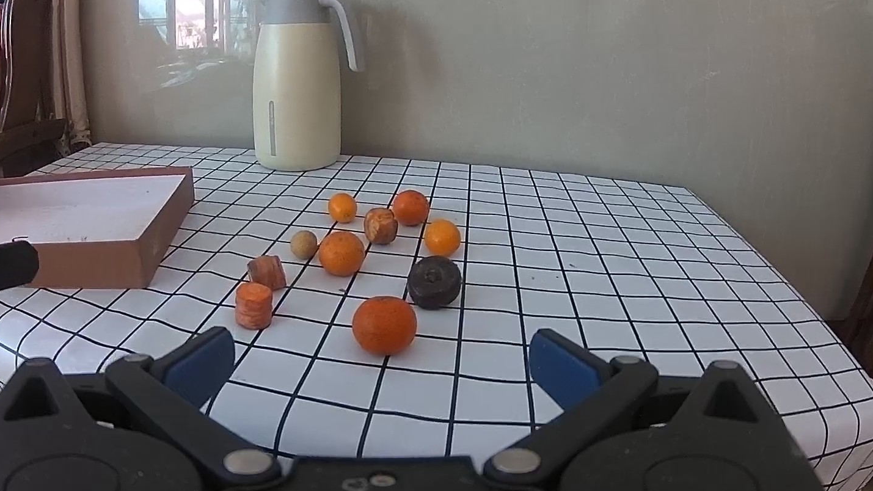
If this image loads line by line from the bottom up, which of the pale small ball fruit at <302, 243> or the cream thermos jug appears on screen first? The pale small ball fruit
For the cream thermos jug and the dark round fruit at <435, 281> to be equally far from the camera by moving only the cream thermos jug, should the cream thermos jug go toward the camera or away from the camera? Toward the camera
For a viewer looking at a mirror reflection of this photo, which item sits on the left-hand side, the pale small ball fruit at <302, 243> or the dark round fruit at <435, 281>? The dark round fruit
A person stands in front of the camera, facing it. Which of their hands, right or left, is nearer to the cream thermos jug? Right
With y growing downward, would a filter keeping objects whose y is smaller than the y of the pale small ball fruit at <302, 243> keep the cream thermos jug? Yes
